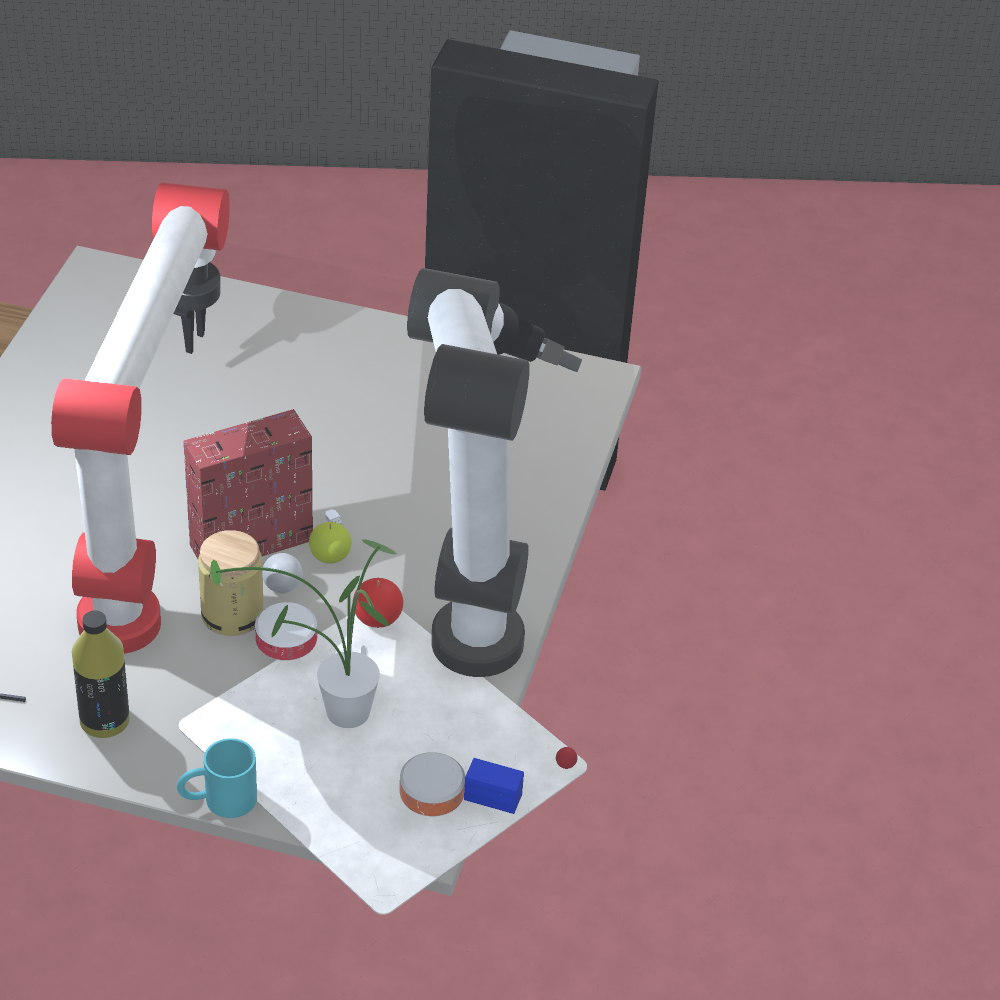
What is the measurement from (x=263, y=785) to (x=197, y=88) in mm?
2587

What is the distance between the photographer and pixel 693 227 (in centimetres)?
529.4

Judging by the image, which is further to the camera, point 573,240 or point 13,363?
point 573,240

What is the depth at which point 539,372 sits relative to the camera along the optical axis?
3.67m

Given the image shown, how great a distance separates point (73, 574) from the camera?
3.12 m

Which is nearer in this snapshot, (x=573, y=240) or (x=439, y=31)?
(x=573, y=240)

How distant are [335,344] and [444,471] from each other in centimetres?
33.8

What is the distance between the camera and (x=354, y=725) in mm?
3111

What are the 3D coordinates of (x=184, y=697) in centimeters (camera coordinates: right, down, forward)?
(-42.5, 26.6, 314.3)

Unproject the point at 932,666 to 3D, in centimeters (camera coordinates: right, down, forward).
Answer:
(80.5, 31.0, 434.0)

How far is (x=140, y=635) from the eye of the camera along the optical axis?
10.436 feet

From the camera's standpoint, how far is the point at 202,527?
3.25 metres

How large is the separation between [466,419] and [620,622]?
1.67 metres

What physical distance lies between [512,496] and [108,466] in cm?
71.3

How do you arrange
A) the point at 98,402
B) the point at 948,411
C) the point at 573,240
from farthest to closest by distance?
the point at 948,411 > the point at 573,240 > the point at 98,402

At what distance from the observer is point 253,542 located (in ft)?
10.43

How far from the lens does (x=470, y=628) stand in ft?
10.37
